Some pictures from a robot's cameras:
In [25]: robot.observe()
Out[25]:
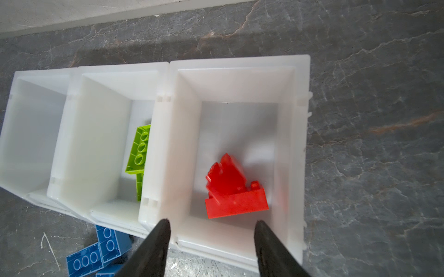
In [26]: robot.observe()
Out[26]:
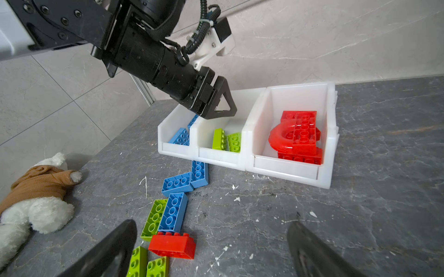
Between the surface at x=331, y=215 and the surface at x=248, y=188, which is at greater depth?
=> surface at x=248, y=188
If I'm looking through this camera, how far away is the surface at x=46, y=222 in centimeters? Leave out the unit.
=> 35.4
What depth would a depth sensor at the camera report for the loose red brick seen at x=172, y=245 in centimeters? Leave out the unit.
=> 22.3
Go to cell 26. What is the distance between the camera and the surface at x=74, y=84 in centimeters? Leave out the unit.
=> 60.4
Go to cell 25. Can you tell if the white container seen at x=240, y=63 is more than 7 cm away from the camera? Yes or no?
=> Yes
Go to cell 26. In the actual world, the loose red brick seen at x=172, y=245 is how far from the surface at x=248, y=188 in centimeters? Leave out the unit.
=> 14.7
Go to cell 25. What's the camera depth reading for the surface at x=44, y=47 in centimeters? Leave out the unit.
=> 33.5
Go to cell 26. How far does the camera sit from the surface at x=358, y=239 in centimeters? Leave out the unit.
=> 18.5
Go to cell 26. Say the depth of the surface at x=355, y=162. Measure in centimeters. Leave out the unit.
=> 24.7
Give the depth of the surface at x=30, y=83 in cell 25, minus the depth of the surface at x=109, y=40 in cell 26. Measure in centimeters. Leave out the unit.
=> 4.3
